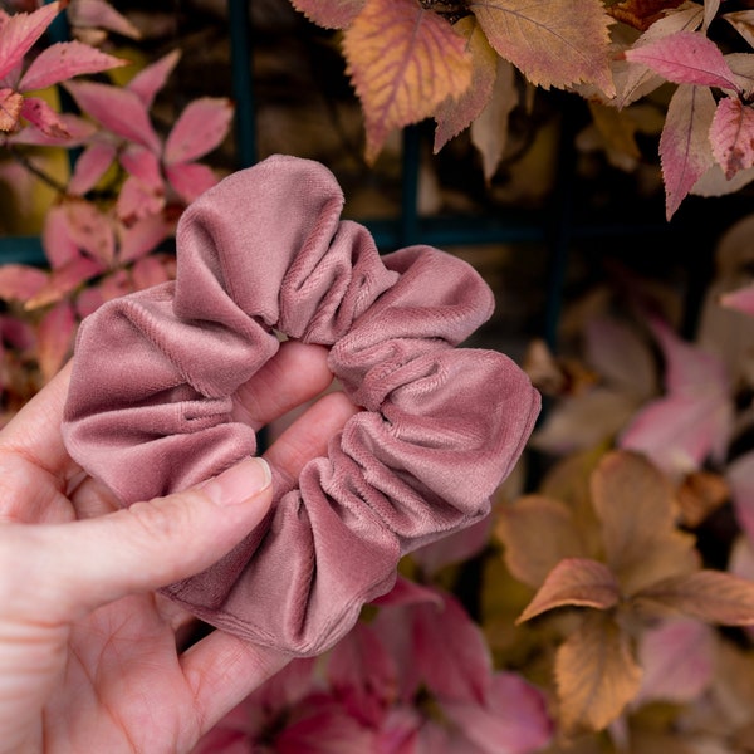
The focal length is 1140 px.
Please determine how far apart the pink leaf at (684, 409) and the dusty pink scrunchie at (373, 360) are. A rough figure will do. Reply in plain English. 6 in or so.
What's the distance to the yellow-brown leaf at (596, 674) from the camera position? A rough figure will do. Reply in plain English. Roughly 14 in.
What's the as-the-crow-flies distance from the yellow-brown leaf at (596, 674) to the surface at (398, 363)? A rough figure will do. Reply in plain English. Best guess: 5 in.
